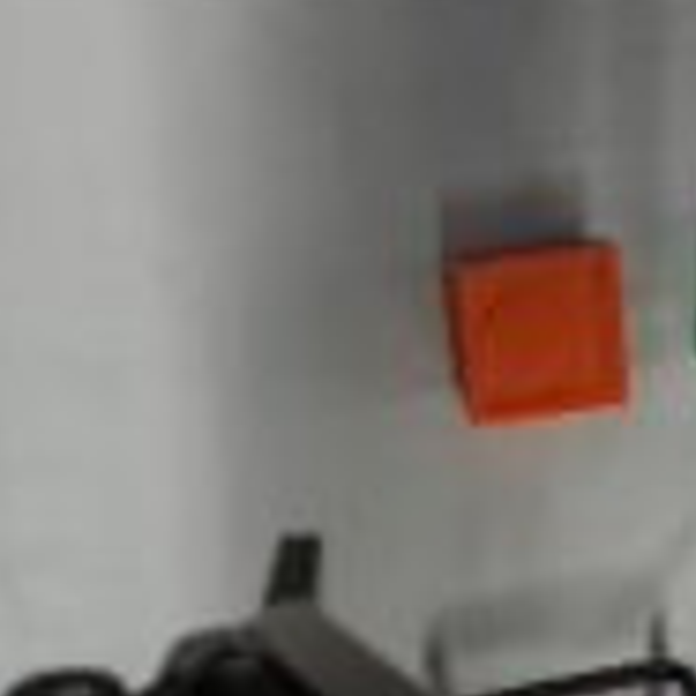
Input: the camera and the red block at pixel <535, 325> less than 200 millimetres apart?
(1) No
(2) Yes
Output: (1) No
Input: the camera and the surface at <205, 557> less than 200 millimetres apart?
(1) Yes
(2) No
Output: (2) No
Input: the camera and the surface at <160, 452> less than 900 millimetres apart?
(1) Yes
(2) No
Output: (1) Yes
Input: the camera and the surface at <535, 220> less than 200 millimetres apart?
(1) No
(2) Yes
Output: (1) No
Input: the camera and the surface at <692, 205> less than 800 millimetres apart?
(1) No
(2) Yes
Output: (2) Yes
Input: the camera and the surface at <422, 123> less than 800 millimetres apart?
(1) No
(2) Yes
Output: (2) Yes
